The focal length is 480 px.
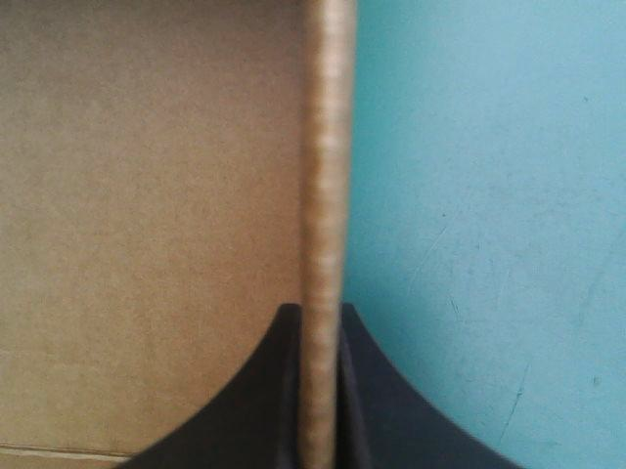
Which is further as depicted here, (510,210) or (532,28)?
(532,28)

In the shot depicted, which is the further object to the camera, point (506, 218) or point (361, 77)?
point (361, 77)

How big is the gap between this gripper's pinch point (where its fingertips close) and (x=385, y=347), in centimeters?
16.7

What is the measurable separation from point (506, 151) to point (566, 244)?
0.07 metres

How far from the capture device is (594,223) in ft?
0.91

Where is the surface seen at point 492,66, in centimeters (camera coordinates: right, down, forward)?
(12.5, -10.1, 33.7)

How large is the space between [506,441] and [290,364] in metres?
0.20

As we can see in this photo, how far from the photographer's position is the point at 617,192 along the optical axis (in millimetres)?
281

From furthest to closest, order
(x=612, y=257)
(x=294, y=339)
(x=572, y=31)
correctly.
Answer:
1. (x=572, y=31)
2. (x=612, y=257)
3. (x=294, y=339)

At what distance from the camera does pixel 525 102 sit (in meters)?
0.32

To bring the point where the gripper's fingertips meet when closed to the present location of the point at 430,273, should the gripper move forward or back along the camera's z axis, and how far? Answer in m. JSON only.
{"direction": "forward", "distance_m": 0.166}

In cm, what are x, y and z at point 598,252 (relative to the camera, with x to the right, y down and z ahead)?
(15.9, 2.3, 27.1)

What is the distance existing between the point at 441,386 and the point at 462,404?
0.01 meters

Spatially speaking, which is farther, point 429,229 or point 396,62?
point 396,62

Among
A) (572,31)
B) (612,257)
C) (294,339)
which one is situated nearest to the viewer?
(294,339)

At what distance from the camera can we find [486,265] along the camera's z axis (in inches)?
11.14

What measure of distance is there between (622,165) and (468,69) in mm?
116

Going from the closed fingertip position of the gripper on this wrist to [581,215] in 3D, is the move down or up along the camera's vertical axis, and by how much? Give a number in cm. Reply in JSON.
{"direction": "up", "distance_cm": 3.0}

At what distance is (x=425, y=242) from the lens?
297 millimetres

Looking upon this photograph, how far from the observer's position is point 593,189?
28.5 centimetres

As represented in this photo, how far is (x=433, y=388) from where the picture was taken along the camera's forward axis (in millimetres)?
263

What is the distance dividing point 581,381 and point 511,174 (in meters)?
0.12

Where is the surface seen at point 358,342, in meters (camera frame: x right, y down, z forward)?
(0.009, 0.026, 0.098)

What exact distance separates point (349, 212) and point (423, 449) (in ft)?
0.85

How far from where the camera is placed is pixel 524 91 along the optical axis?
1.059ft

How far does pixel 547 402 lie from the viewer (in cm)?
24.7

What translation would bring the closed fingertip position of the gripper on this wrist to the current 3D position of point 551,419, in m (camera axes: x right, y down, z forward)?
(0.118, 0.072, 0.121)
